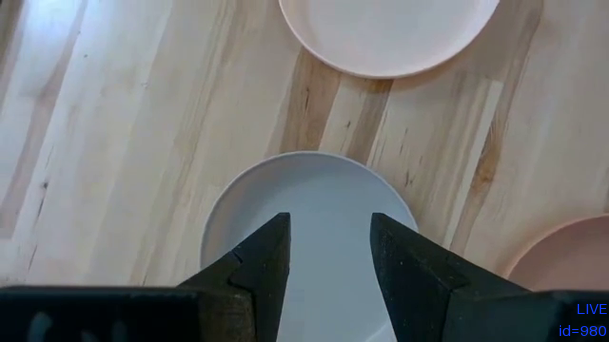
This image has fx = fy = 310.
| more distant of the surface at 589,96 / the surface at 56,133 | The surface at 56,133 |
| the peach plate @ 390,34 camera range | 11in |
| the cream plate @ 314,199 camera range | 11in |
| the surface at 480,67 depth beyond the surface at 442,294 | 8in |
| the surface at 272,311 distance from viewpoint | 3in |
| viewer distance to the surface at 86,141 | 12in |
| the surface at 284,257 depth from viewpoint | 4in |
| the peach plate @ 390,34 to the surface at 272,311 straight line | 10in |
